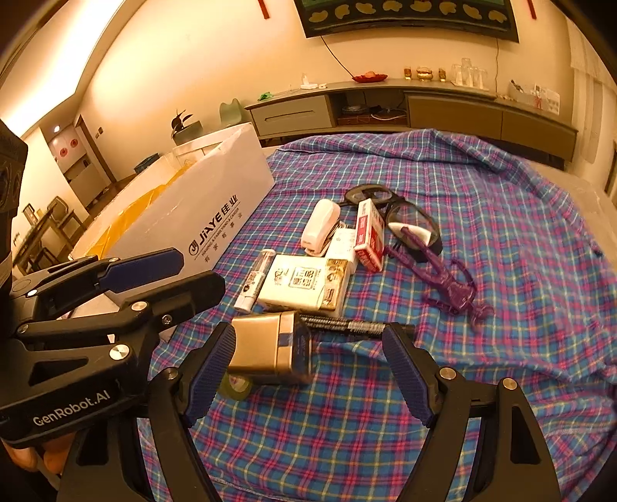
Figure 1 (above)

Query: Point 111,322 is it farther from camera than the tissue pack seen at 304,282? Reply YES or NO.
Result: NO
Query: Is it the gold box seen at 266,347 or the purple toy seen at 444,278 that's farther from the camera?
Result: the purple toy
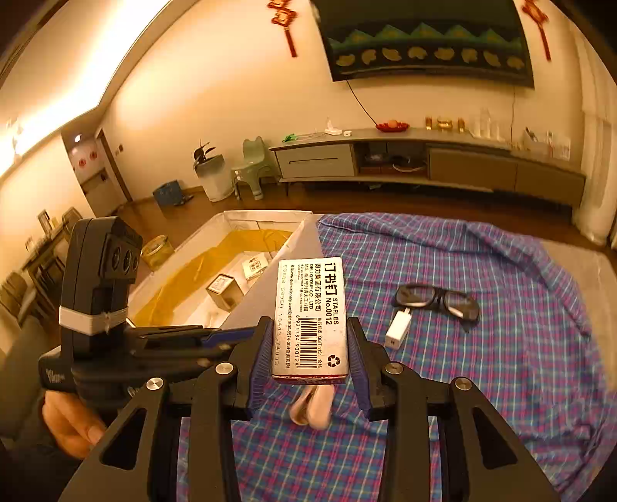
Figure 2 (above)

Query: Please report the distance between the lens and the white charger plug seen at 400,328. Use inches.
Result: ~11.2 in
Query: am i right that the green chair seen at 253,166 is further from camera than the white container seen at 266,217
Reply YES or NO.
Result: YES
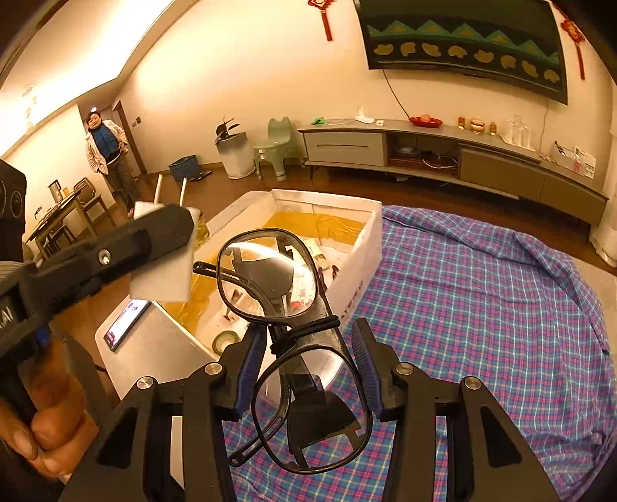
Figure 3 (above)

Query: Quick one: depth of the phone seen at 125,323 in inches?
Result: ~16.4 in
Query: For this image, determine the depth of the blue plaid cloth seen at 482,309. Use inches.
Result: ~11.6 in
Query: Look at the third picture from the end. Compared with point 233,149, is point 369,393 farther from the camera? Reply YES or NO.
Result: NO
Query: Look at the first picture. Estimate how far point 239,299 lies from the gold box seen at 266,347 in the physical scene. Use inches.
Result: ~3.8 in
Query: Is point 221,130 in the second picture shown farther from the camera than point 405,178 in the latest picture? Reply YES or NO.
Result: YES
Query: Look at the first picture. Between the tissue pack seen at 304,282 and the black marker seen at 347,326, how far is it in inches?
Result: ~2.2 in
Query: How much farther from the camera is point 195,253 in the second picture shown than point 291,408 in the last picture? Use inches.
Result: 14.1 in
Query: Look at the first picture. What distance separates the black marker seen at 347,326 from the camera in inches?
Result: ~7.2 in
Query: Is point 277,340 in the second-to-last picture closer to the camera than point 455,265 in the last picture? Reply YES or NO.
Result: YES
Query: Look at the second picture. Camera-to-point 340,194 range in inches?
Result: ~69.4 in
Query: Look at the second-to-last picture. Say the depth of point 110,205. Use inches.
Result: ~141.5 in
